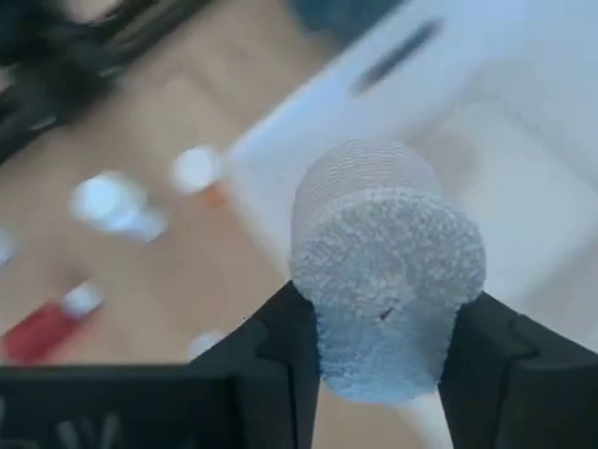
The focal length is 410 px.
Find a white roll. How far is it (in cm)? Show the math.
Pixel: (386, 267)
Edges: (290, 272), (485, 272)
Apparent size = 485 - 290 = 195 px
Actual size ≈ 4.0 cm
Depth = focal length × actual size / apparent size = 410 × 4.0 / 195 = 8.4 cm
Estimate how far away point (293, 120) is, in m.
0.25
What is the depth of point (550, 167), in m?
0.42
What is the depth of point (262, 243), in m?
0.44
